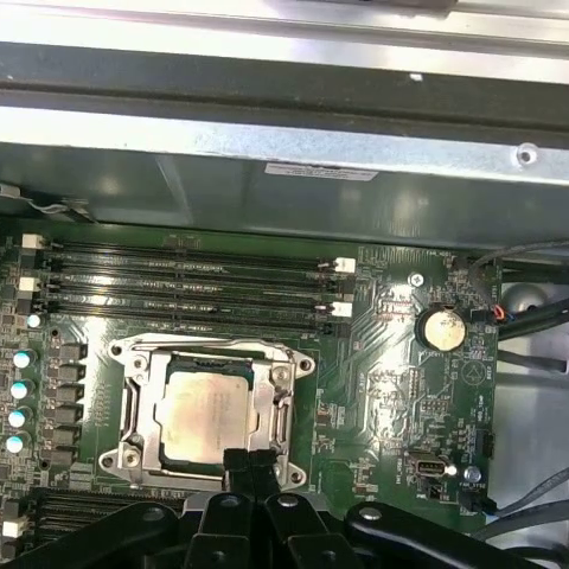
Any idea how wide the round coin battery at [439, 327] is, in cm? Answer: 2.4
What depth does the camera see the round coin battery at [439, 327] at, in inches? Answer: 9.0
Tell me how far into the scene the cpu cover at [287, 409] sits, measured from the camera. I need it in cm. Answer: 22.7
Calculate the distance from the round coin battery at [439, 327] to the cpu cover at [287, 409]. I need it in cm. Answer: 8.4
